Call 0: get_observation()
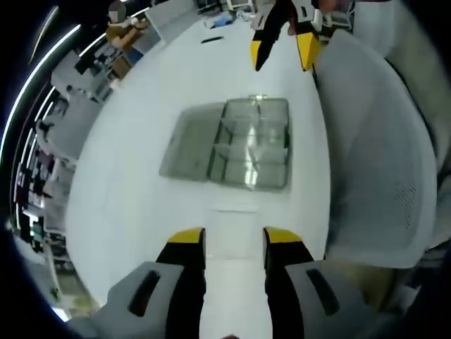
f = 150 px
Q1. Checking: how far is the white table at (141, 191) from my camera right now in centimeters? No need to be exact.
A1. 31

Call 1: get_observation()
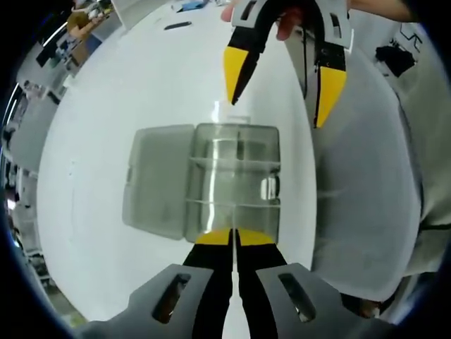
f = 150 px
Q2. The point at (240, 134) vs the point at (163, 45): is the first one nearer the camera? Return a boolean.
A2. true

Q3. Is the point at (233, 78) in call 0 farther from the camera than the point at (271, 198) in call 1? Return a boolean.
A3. true

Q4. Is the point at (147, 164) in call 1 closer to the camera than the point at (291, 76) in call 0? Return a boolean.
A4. true

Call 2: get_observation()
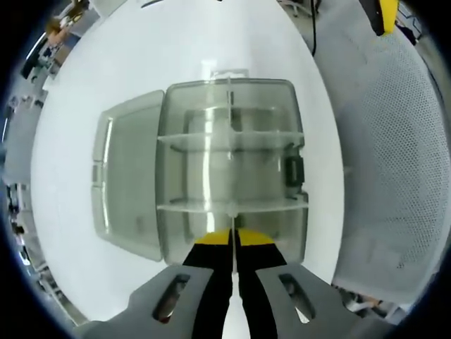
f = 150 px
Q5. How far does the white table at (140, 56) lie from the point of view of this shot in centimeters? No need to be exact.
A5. 18

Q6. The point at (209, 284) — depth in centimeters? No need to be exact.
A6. 5

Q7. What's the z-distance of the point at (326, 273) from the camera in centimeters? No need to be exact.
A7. 13

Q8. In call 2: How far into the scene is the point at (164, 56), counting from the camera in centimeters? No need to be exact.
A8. 18

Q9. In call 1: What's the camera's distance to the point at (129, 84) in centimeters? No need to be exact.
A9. 30

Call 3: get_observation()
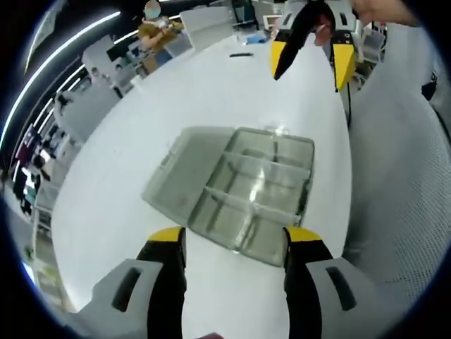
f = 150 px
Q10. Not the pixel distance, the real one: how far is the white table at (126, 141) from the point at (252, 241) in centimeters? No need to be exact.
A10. 46

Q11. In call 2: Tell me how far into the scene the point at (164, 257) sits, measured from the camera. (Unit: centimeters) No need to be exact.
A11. 10

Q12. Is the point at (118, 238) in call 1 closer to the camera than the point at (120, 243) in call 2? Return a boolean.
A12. false

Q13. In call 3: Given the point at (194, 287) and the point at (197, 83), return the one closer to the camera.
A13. point at (194, 287)

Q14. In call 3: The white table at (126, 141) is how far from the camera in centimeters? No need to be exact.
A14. 39

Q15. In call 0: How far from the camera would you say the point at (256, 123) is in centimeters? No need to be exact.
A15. 25

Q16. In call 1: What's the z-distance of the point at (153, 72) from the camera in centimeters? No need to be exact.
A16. 30

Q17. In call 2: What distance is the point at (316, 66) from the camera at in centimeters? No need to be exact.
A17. 17

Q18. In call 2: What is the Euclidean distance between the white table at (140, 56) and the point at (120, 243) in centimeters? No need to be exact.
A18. 29

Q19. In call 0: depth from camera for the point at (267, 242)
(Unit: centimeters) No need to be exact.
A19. 9

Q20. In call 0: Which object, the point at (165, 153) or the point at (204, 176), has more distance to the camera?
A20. point at (165, 153)

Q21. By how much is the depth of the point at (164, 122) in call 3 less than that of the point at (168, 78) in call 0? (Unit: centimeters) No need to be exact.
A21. 11

